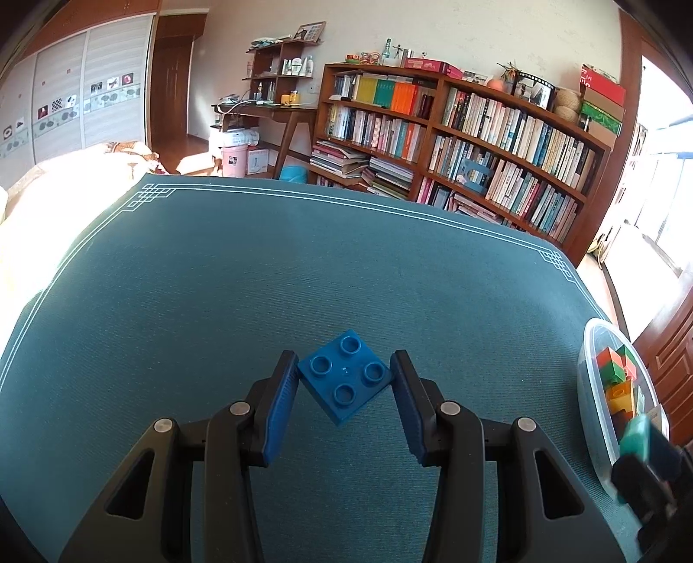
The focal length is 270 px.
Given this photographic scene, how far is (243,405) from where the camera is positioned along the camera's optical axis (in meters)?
0.08

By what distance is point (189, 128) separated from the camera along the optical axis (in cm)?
349.1

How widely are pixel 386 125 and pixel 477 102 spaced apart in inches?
21.40

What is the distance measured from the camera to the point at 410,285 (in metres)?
0.24

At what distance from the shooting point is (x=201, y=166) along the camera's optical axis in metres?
2.45

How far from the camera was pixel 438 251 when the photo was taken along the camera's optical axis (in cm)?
28.9

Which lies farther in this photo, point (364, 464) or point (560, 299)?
point (560, 299)

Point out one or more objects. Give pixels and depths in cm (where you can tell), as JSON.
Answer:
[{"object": "blue four-stud brick", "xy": [344, 381], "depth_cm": 10.8}, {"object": "floss box", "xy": [637, 435]}, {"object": "teal table cloth", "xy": [260, 260], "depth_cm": 23.0}, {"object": "small desk", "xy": [277, 113], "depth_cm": 134.7}, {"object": "tall bookcase", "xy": [477, 130], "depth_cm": 94.9}, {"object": "tub", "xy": [594, 347]}]

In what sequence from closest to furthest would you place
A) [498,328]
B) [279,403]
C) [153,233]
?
[279,403] → [498,328] → [153,233]

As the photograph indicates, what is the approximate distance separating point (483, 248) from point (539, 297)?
10.1cm

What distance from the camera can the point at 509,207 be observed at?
39.29 inches

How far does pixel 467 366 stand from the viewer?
0.18 metres

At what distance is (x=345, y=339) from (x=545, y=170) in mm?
1228

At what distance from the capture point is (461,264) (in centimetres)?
27.8

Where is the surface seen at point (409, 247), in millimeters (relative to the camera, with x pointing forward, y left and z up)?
(284, -74, 46)

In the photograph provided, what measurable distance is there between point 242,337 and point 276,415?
100 millimetres

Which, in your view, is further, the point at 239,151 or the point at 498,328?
the point at 239,151

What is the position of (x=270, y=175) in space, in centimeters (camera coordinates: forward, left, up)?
(227.5, 67.7, 107.0)
